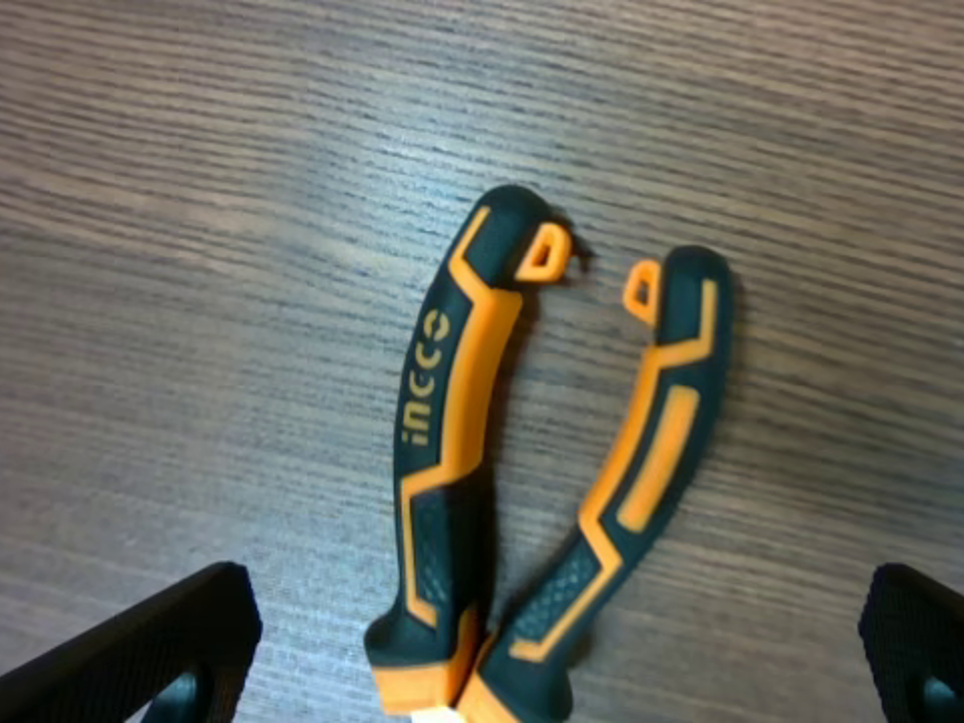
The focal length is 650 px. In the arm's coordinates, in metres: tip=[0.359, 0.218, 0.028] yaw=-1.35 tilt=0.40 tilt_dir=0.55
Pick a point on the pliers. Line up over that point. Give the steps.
Pliers: at (495, 675)
Spot straight below the gripper: (576, 540)
Gap right in the image ≈ -0.015 m
Gap up in the image ≈ -0.026 m
Image right, in the arm's axes = (cos(yaw), sin(yaw)) = (cos(-1.35), sin(-1.35)) = (0.219, -0.976)
Image up, in the arm's axes = (-sin(yaw), cos(yaw)) = (0.976, 0.219)
Move = gap right × image right + gap up × image up = -0.015 × (0.219, -0.976) + (-0.026) × (0.976, 0.219) = (-0.029, 0.009) m
Target = tip + move = (0.359, 0.218) + (-0.029, 0.009) = (0.330, 0.227) m
Distance to move = √((-0.029)² + 0.009²) = 0.030 m
Lined up already (within 0.02 m)? 0.030 ≥ 0.02, so no
